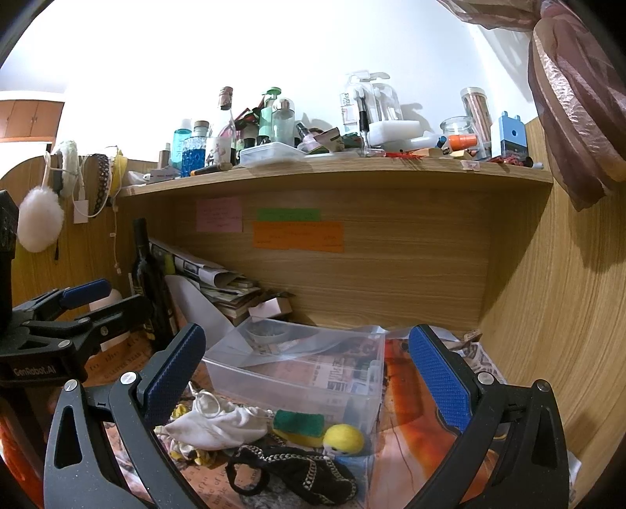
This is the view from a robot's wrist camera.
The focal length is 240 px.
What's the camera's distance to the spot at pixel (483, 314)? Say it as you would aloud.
three hundred ninety-six millimetres
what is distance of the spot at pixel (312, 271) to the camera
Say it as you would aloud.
five hundred eighteen millimetres
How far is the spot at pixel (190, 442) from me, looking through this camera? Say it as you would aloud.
one hundred eighty-one millimetres
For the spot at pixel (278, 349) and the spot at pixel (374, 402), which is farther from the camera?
the spot at pixel (278, 349)
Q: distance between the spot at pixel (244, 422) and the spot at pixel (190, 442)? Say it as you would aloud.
seventy millimetres
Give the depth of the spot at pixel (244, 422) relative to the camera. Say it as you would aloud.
two hundred twenty-five millimetres
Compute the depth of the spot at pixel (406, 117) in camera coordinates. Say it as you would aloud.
four hundred nine millimetres
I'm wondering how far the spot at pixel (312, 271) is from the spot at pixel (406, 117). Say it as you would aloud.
three hundred eighty-nine millimetres
